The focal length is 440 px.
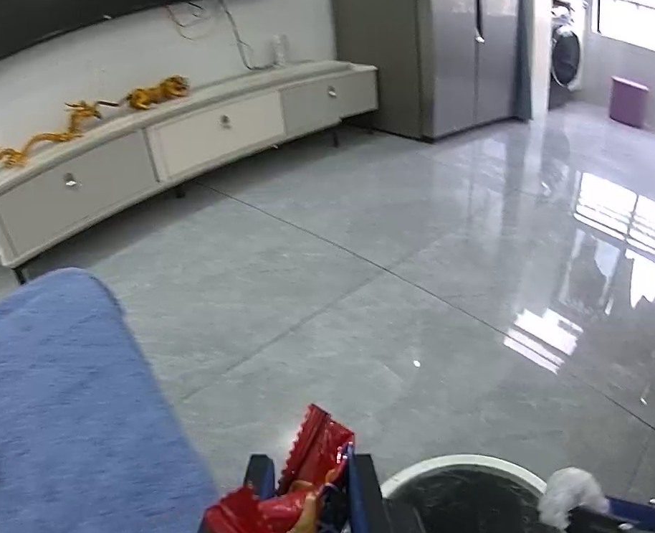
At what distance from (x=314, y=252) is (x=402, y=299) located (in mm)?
328

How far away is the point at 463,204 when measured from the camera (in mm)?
1510

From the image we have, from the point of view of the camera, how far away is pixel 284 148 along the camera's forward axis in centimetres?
211.2

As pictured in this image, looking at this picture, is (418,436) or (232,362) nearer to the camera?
(418,436)

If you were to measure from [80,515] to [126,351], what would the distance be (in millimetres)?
142

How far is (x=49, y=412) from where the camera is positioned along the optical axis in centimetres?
26.0

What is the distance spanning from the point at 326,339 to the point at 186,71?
1389 millimetres

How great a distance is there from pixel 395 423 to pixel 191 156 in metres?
1.27

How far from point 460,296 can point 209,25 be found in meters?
1.55

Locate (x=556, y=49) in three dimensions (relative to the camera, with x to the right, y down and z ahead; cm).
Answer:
(162.9, -165.5, 260.6)

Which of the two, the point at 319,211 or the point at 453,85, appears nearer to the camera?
the point at 319,211

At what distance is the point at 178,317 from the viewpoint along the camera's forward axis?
108.9cm

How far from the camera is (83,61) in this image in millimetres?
1383

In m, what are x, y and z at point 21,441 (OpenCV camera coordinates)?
(-0.218, 0.113, 0.239)

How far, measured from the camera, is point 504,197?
155.6 cm

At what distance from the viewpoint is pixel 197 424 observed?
80.1 cm

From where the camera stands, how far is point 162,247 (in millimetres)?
1412

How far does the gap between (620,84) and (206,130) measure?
10.196 ft

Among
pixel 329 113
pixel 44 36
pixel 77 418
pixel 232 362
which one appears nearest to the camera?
pixel 77 418

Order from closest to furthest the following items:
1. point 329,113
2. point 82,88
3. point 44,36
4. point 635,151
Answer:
point 44,36 → point 82,88 → point 329,113 → point 635,151

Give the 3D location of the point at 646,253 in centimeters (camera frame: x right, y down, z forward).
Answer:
(109.3, -10.2, 123.3)

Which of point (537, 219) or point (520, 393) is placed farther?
point (537, 219)

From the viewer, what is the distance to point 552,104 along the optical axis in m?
2.84
